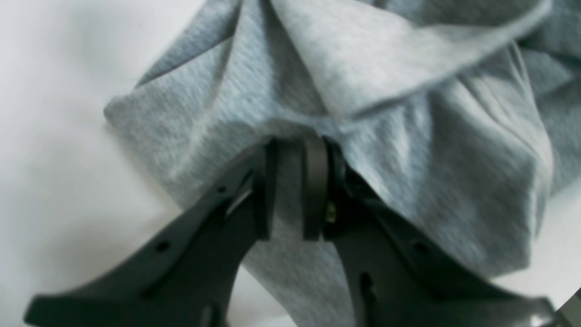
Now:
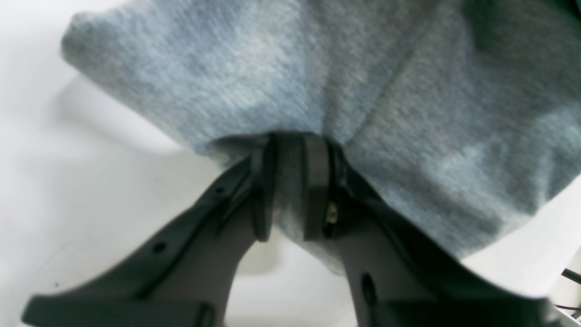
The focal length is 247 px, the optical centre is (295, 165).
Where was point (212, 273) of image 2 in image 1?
on the gripper
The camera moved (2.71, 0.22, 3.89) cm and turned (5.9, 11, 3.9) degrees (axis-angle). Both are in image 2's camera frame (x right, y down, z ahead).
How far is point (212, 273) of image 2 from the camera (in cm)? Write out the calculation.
Same point in image 1: it moves with the camera, so can't triangulate
Estimated depth: about 7.3 cm
